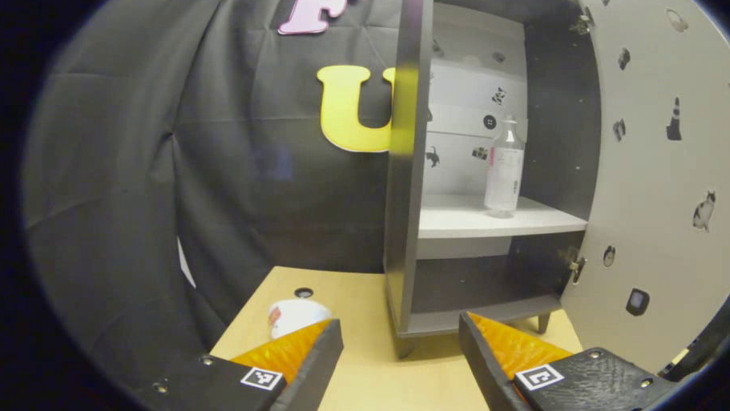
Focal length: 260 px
Prompt: Pick the nearer of the spot at pixel (544,54) and the spot at pixel (234,25).
Response: the spot at pixel (544,54)

Prompt: Estimate how far from the lens the spot at pixel (234,348) is. (Unit: centimetres)
Response: about 55.2 centimeters

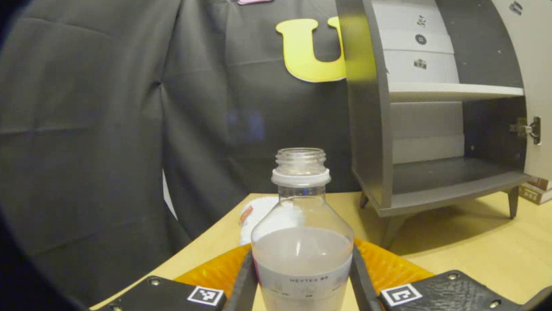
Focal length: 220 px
Prompt: Pick the nearer of the spot at pixel (320,83) and the grey cabinet at pixel (371,90).
Response: the grey cabinet at pixel (371,90)

Prompt: Estimate how far from the lens the spot at pixel (333,179) is. (Unit: centimetres)
Response: about 90.4 centimeters

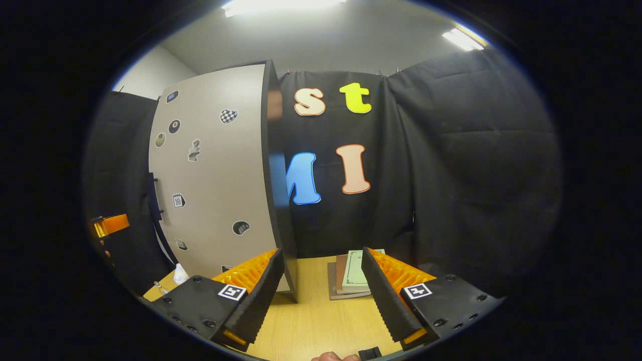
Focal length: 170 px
Prompt: Pick the nearer of the spot at pixel (348,278) and the spot at pixel (356,84).
Response: the spot at pixel (348,278)

Prompt: Estimate how far from the lens the spot at pixel (440,237) is. (Unit: centimetres)
Response: about 64.4 centimeters

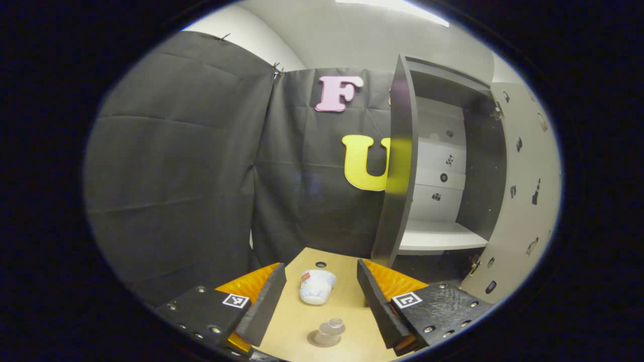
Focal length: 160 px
Prompt: Pick the nearer of the spot at pixel (398,234) and the dark cabinet at pixel (402,166).
Response: the spot at pixel (398,234)

Prompt: Estimate how far from the lens the bare white shelf at pixel (437,237) is. (Unit: centimetres)
Response: about 47.5 centimeters

